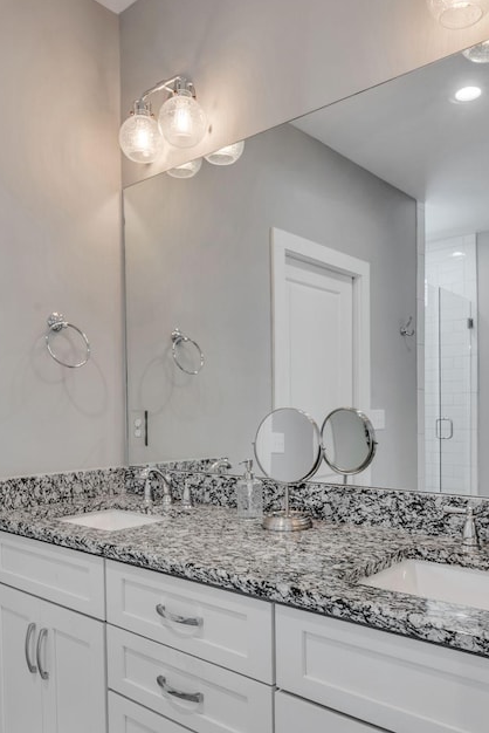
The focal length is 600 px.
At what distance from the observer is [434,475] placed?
1.50m

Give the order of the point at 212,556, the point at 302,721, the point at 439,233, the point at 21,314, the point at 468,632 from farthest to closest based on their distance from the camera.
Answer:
the point at 21,314
the point at 439,233
the point at 212,556
the point at 302,721
the point at 468,632

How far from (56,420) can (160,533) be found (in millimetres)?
771

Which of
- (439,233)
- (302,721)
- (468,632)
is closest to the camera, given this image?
(468,632)

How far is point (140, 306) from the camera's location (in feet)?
7.67

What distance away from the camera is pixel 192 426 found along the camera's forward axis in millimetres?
2124

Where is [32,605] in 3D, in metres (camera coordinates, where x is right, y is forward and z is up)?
(-0.60, 1.69, -0.69)

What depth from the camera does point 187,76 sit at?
85.9 inches

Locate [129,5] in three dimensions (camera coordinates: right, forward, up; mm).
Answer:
(-425, 2417, 1337)

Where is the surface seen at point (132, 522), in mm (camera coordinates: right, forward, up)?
(-368, 1969, -520)

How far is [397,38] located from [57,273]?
131cm

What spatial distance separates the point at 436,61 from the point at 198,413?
1.25 metres

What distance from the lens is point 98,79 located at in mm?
2398

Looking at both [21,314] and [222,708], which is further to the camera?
[21,314]

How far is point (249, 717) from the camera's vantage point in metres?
1.09

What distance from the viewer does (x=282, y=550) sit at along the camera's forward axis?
1.32 m

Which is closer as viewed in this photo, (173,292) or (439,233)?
(439,233)

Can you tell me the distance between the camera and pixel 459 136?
59.7 inches

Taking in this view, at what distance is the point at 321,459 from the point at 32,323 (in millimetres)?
1098

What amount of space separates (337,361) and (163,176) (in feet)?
3.36

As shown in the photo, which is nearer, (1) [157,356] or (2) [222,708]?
(2) [222,708]

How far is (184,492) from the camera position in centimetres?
208

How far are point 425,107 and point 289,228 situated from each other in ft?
1.65
